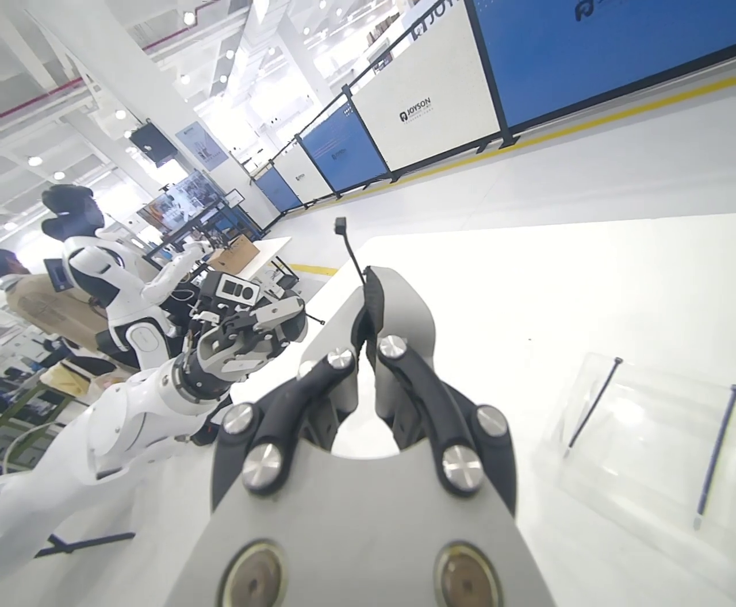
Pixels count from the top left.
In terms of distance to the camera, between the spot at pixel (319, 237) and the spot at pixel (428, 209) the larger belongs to the spot at pixel (319, 237).
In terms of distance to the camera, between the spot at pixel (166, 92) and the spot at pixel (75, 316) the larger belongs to the spot at pixel (166, 92).
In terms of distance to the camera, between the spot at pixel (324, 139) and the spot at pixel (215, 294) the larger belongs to the spot at pixel (324, 139).
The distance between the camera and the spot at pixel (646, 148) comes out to 4.3 feet.
